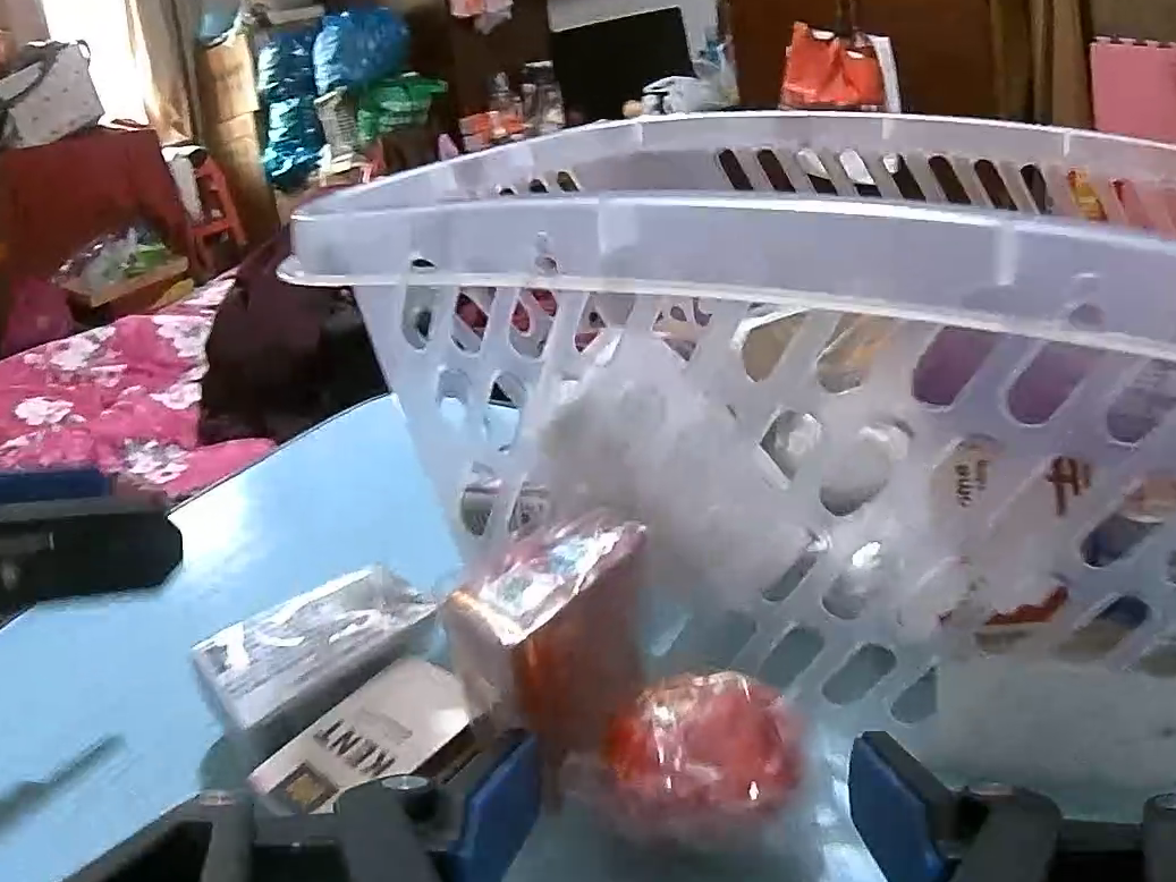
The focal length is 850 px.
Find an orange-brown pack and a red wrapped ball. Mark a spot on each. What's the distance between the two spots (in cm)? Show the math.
Orange-brown pack: at (561, 628), depth ~ 13.5 cm
Red wrapped ball: at (703, 753), depth ~ 12.3 cm
Gap in the image plane ~ 2.9 cm
Depth gap = 13.5 - 12.3 = 1.2 cm
Straight-line distance = sqrt(gap in the image plane**2 + depth gap**2) = sqrt(2.9**2 + 1.2**2) = 3.1 cm
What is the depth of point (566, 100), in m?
2.793
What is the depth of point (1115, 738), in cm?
15.8
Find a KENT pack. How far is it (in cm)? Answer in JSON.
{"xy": [369, 741], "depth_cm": 18.3}
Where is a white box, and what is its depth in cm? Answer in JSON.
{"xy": [312, 639], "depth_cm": 20.0}
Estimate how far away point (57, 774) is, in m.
0.195
